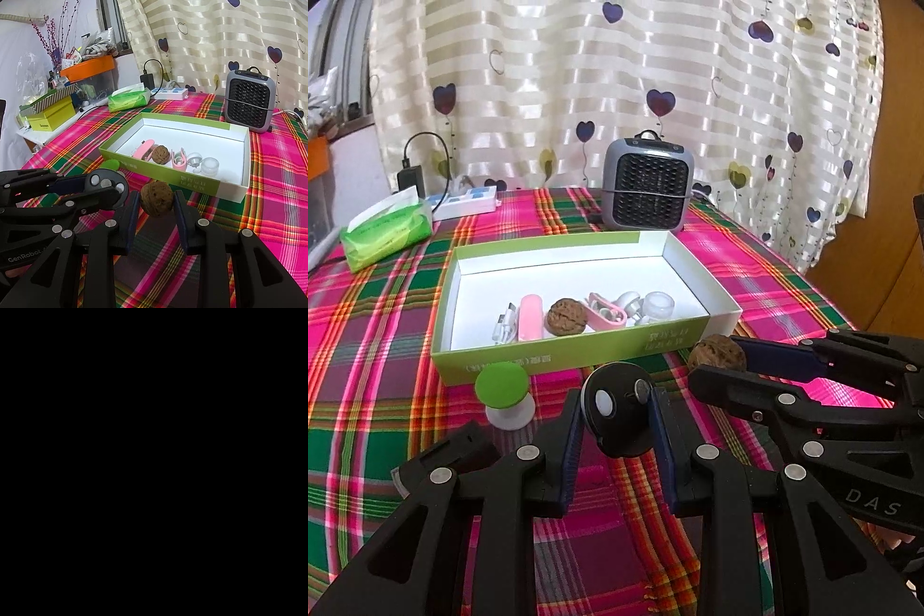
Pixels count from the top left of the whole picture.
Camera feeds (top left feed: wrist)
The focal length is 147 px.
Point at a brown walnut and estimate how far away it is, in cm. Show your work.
Location: (156, 198)
Opposite edges: (157, 180), (157, 216)
Apparent size = 216 - 180 = 36 px
True size: about 2.8 cm
Depth = focal length * true size / apparent size = 147 * 2.8 / 36 = 11.4 cm
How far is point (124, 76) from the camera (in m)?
0.66
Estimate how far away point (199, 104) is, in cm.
42.7
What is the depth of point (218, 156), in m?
0.24
